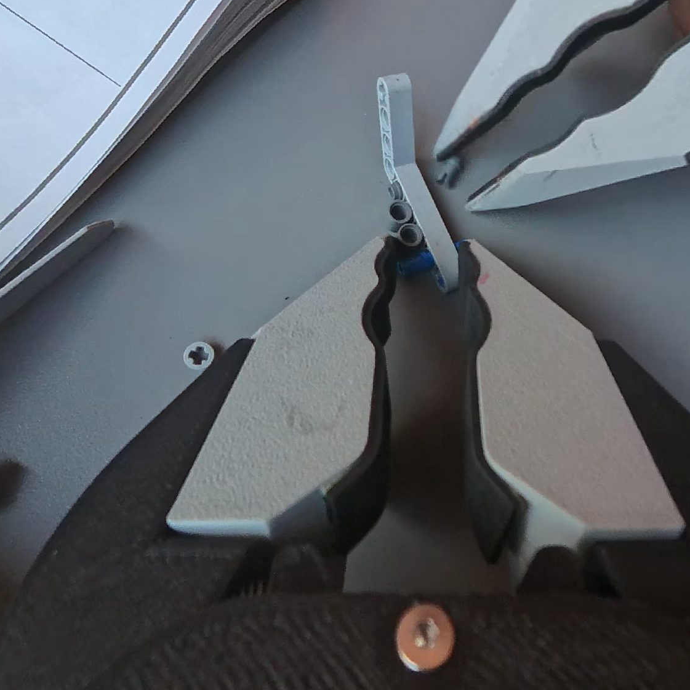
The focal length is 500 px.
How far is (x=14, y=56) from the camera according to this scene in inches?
5.54

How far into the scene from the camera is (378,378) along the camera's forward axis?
3.50 inches

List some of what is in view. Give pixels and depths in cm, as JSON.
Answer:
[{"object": "bent lego beam", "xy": [408, 160], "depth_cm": 14.8}, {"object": "grey table", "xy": [236, 160], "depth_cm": 15.3}]

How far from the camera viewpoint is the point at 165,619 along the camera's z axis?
6.2 cm

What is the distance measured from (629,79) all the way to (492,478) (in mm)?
182

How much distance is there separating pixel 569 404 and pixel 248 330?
0.308 feet

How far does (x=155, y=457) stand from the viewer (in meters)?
0.081

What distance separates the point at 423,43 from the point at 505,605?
175 mm

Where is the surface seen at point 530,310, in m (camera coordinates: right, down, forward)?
(0.039, -0.008, 0.097)

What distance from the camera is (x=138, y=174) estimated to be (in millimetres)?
150

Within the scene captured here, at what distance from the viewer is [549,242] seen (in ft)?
0.513

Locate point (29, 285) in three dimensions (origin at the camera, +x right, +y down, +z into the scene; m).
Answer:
(-0.075, -0.016, 0.136)

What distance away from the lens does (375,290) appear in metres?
0.109

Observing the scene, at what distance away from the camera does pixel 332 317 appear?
0.103 m
